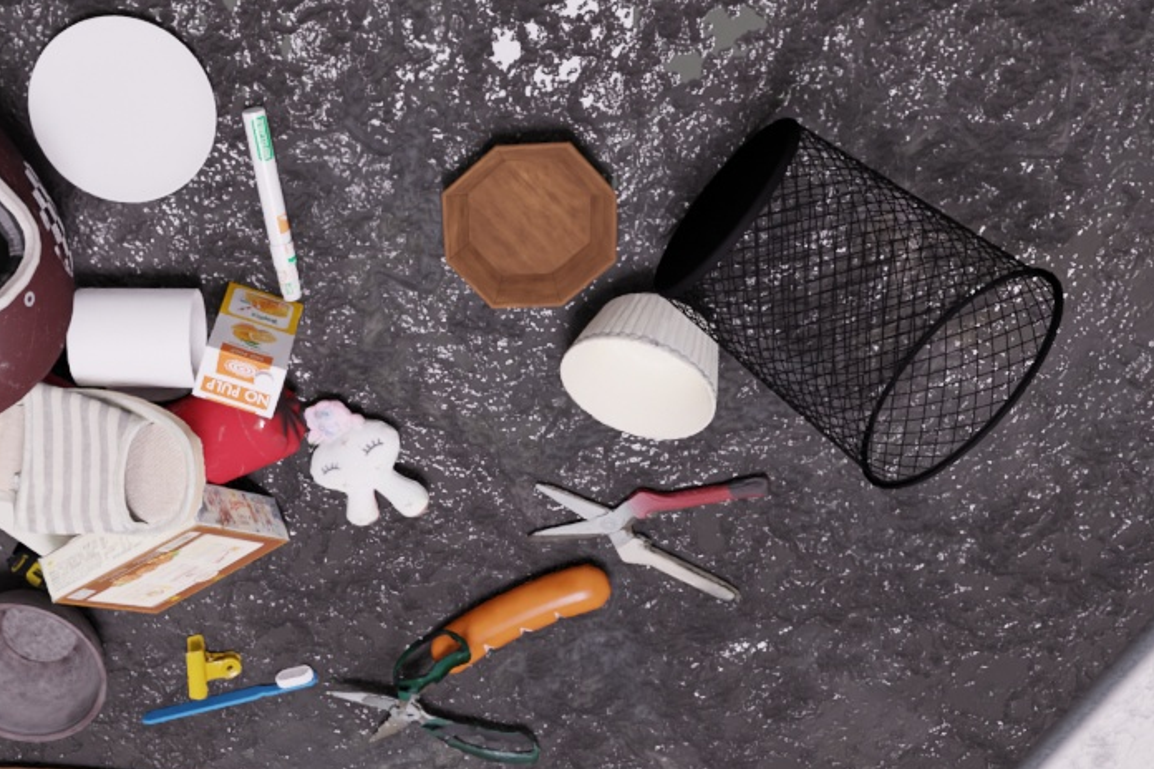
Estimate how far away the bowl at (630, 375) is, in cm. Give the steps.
Edges: (560, 366), (719, 366)
True size across the line of sight ≈ 11.7 cm
Apparent size = 719 - 560 = 159 px
Focal length ≈ 1520 px
Depth = focal length * true size / apparent size = 1520 * 11.7 / 159 = 111.8 cm
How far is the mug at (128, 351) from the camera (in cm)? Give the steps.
Edges: (66, 343), (206, 343)
True size across the line of sight ≈ 10.7 cm
Apparent size = 206 - 66 = 140 px
Depth = focal length * true size / apparent size = 1520 * 10.7 / 140 = 116.2 cm
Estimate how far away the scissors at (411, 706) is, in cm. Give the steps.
Edges: (432, 633), (529, 764)
True size across the line of sight ≈ 13.9 cm
Apparent size = sqrt((529 - 432)^2 + (764 - 633)^2) = 163 px
Depth = focal length * true size / apparent size = 1520 * 13.9 / 163 = 129.6 cm
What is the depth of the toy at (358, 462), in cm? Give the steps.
Edges: (315, 402), (375, 522)
True size across the line of sight ≈ 10.6 cm
Apparent size = sqrt((375 - 315)^2 + (522 - 402)^2) = 134 px
Depth = focal length * true size / apparent size = 1520 * 10.6 / 134 = 120.2 cm
